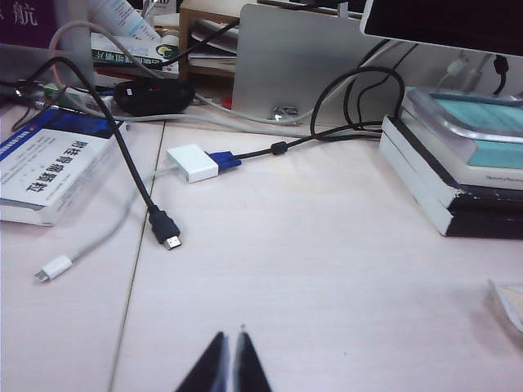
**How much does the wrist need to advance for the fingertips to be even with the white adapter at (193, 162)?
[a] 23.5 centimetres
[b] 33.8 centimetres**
b

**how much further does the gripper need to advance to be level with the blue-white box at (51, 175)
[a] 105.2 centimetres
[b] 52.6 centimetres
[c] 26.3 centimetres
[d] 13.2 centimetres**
c

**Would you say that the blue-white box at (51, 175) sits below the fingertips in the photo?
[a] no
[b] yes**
a

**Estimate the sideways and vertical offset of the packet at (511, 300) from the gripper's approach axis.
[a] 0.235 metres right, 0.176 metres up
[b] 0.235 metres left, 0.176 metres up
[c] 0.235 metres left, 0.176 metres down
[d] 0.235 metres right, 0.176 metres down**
d

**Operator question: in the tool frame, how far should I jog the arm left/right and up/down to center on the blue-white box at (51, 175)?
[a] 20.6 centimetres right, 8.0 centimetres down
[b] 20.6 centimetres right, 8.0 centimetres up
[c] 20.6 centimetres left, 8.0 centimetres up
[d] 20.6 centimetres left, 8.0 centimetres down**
d

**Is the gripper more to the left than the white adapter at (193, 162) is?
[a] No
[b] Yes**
a

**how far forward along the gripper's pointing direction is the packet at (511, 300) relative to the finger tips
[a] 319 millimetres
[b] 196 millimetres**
b

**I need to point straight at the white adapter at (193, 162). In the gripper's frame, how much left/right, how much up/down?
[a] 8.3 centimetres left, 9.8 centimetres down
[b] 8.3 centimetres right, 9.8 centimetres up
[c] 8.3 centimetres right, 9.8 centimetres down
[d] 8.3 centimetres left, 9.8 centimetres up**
a

